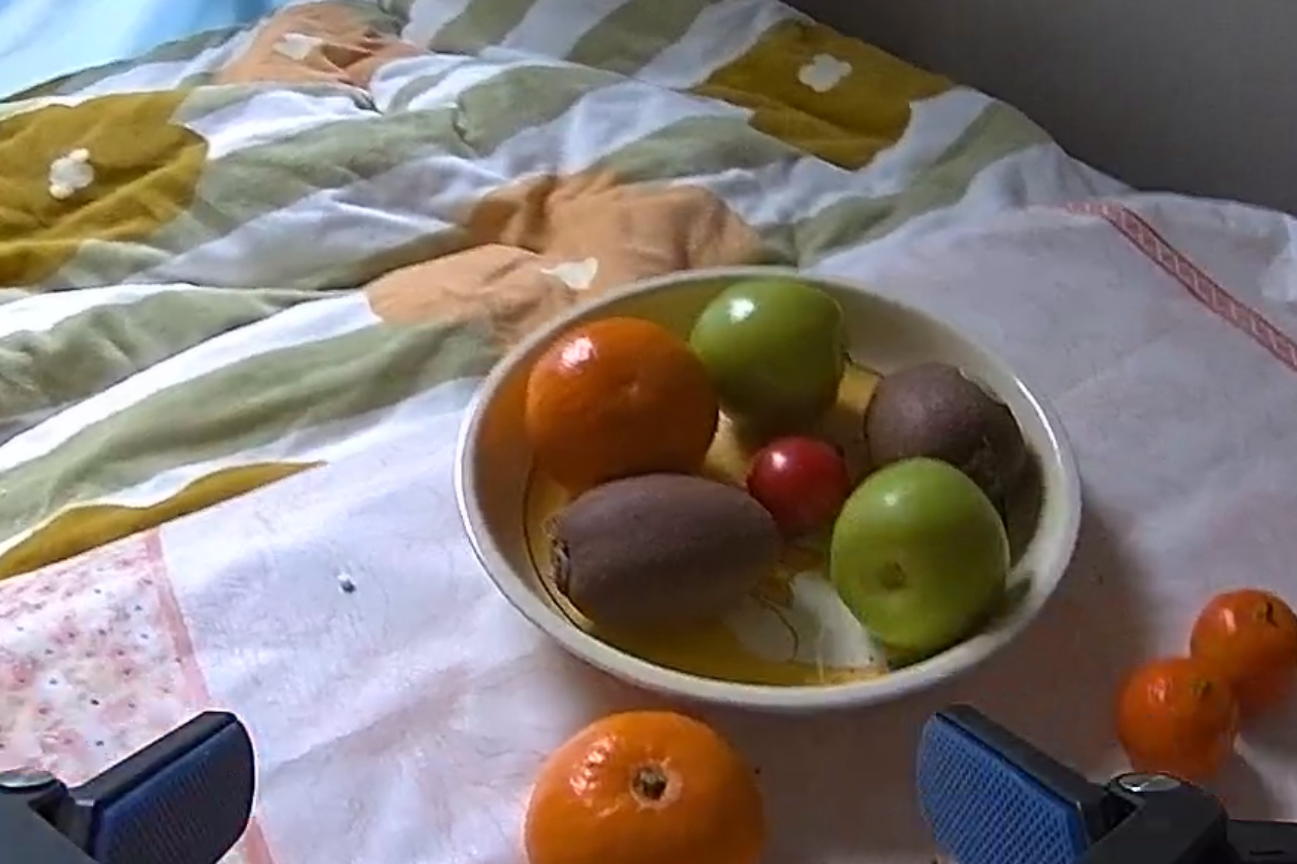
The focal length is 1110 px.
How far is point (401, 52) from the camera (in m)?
1.124
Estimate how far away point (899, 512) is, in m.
0.297
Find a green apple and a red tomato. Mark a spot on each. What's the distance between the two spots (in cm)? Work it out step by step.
Green apple: pixel (917, 537), depth ≈ 29.4 cm
Red tomato: pixel (794, 477), depth ≈ 34.6 cm
Gap across the image ≈ 3.0 cm
Depth gap = 34.6 − 29.4 = 5.2 cm
Distance = √(gap across the image² + depth gap²) = √(3.0² + 5.2²) = 6.0 cm
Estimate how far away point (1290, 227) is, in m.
0.457
